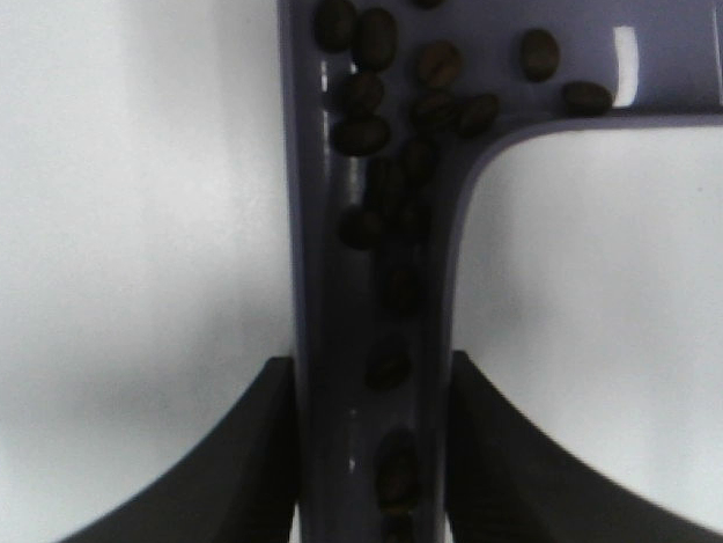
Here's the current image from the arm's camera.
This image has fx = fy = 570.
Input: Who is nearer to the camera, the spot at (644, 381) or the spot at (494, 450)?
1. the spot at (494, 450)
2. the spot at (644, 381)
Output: 1
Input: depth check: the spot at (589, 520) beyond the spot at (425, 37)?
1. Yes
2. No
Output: 2
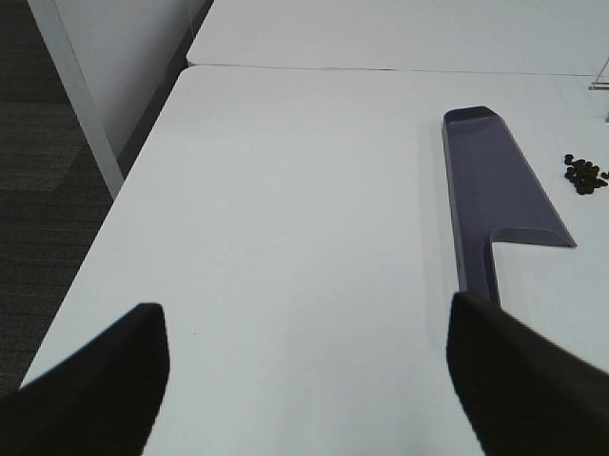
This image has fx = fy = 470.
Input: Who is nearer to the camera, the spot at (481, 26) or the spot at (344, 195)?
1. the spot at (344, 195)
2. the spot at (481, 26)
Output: 1
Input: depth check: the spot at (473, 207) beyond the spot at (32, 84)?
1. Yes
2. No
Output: 2
